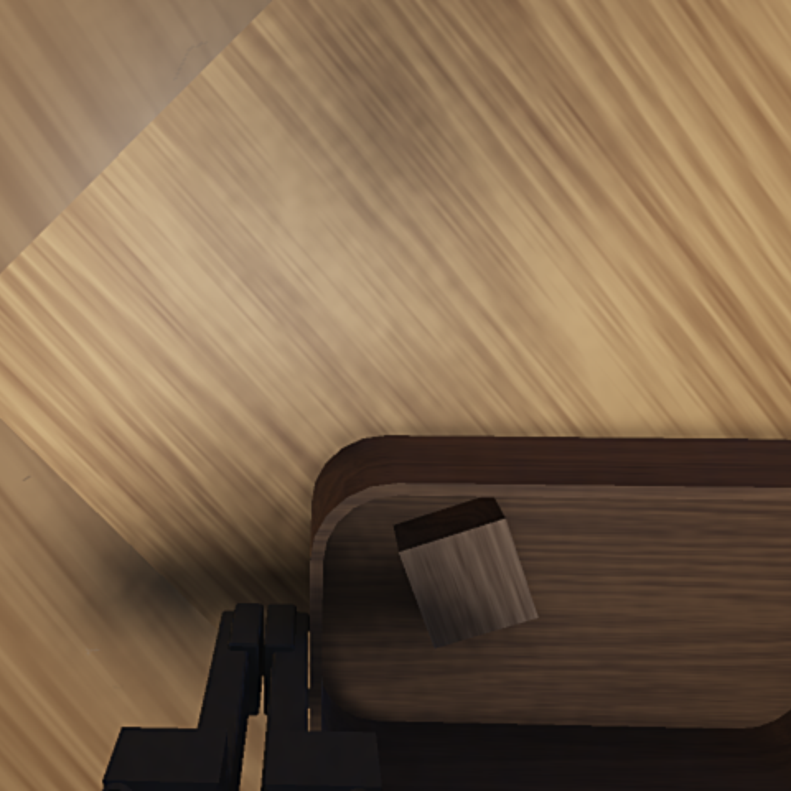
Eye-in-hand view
Prompt: How far above or below the gripper's pointing line does the tray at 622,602 sit in the in-hand camera?
Response: Up: 0.3 centimeters.

Prompt: How far must the jaws travel forward to reach the level of the tray?
Response: 1.3 centimeters.

Prompt: Tell me how far the end effector's fingertips are from the block.
A) 2.8 centimeters
B) 0.9 centimeters
C) 4.7 centimeters
D) 1.6 centimeters
Response: C) 4.7 centimeters

Prompt: In a straight line, how far is the surface at 539,417 from the fingertips?
A) 12.5 centimeters
B) 19.6 centimeters
C) 30.7 centimeters
D) 8.0 centimeters
Response: D) 8.0 centimeters

Prompt: How far is it from the fingertips to the surface at 531,396?
A) 8.1 centimeters
B) 5.1 centimeters
Response: A) 8.1 centimeters

Prompt: Are the gripper fingertips closer than 8 centimeters to the surface at 753,353?
A) No
B) Yes
Response: A) No

